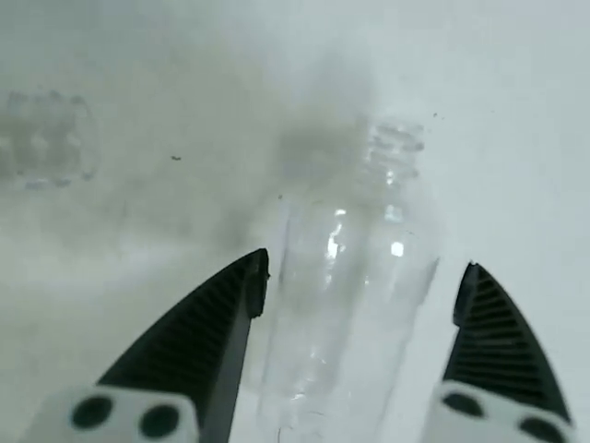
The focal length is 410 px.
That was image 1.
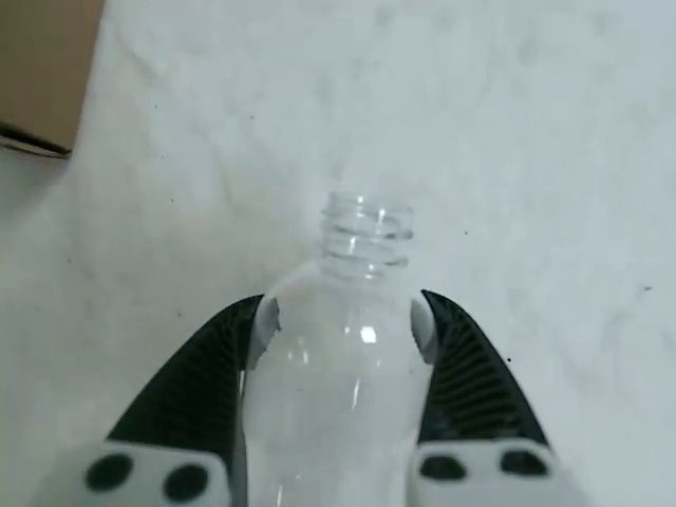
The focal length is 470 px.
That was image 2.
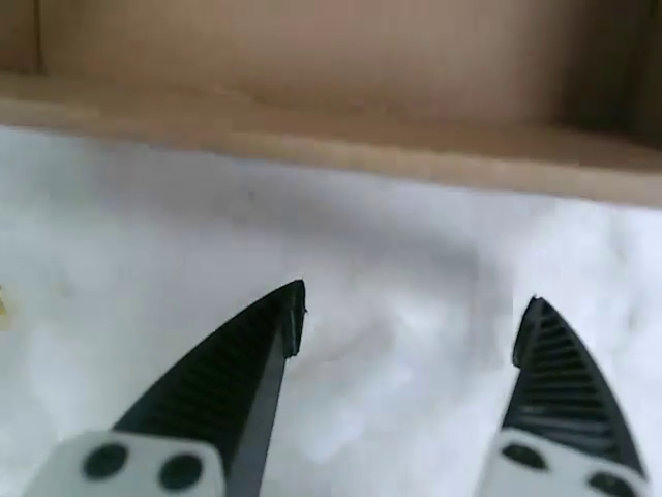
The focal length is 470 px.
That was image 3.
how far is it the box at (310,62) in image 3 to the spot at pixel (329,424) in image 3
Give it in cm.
~11.9 cm
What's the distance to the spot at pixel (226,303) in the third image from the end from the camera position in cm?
~10.9 cm
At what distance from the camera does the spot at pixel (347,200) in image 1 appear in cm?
~13.5 cm
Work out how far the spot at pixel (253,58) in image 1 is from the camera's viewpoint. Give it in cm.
~11.7 cm
